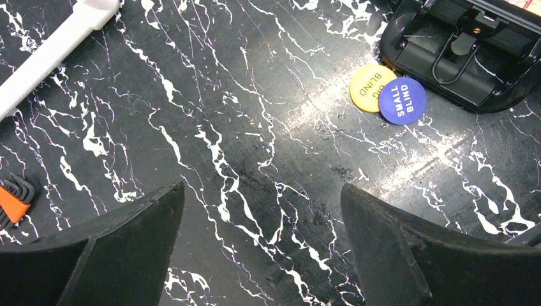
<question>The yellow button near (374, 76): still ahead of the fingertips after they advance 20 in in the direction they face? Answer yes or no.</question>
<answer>no</answer>
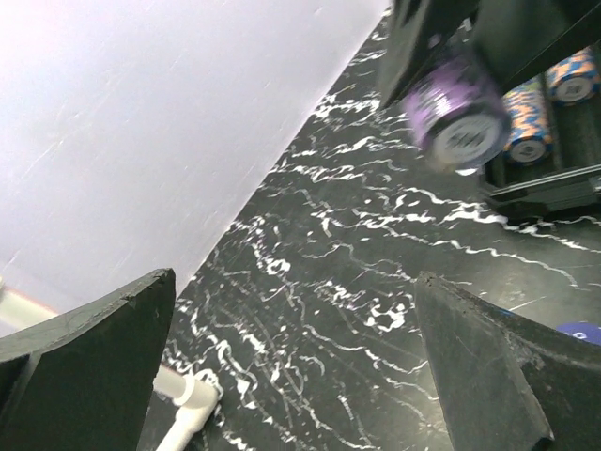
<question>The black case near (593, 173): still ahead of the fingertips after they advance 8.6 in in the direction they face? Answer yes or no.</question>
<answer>no</answer>
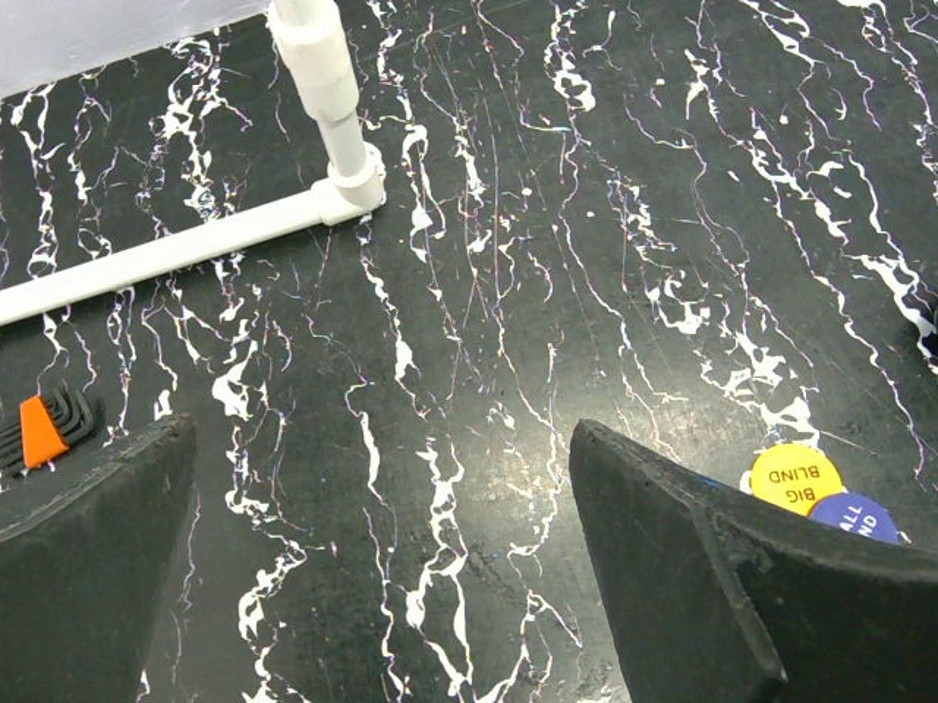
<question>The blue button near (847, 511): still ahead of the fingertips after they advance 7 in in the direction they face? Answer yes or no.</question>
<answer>no</answer>
